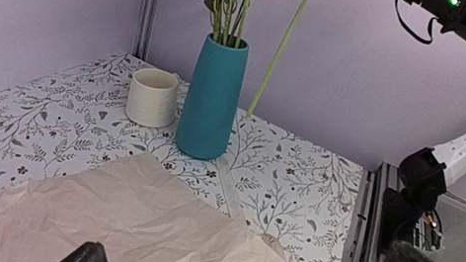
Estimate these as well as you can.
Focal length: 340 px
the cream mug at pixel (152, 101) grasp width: 9.2 centimetres
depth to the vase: 54.3 centimetres
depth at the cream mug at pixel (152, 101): 61.1 centimetres
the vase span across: 8.4 centimetres
